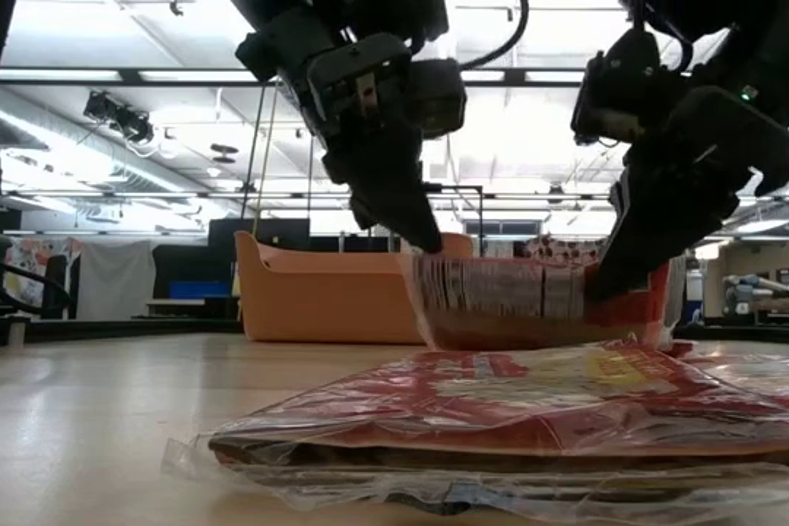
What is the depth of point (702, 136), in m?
0.200
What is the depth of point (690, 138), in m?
0.202
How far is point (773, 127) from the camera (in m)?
0.196
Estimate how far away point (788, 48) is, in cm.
25.9
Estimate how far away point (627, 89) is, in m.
0.257
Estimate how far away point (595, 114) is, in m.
0.279
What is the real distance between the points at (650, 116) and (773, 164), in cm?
9.2
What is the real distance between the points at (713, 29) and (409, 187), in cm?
20.2
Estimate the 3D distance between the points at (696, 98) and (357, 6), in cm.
24.3
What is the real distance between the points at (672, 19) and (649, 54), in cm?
3.9
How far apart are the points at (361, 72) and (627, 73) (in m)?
0.142
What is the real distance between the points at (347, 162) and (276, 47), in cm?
12.3
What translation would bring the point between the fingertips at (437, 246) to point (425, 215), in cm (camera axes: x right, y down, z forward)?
-0.7, -2.0, -0.7
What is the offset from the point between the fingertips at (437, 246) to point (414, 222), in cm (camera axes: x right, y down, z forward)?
-1.5, -1.5, -0.9
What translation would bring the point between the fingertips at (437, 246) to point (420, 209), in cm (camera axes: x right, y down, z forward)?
-1.1, -2.3, -0.7
